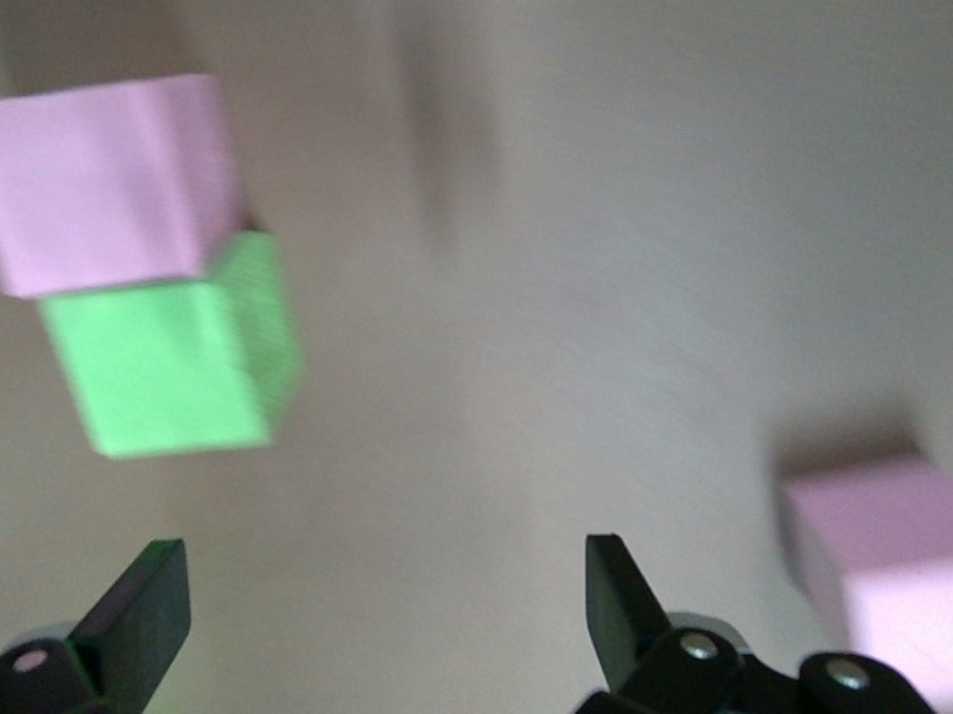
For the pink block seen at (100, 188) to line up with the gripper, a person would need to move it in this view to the right.
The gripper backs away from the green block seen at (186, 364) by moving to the right.
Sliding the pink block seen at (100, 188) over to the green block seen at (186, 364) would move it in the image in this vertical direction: down.
